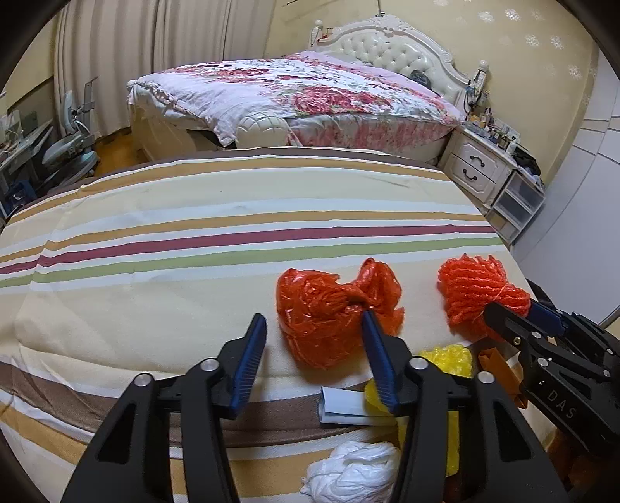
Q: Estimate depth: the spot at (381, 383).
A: The camera is 3 inches from the spot at (381, 383).
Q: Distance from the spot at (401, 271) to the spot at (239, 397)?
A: They're about 6 inches apart.
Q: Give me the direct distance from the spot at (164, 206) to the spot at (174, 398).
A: About 7 inches.
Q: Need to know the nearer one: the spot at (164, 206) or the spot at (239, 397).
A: Pretty sure it's the spot at (239, 397).
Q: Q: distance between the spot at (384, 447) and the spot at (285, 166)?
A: About 10 inches.
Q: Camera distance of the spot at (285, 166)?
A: Around 10 inches.
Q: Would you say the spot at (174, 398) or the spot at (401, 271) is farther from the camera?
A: The spot at (401, 271) is further away.
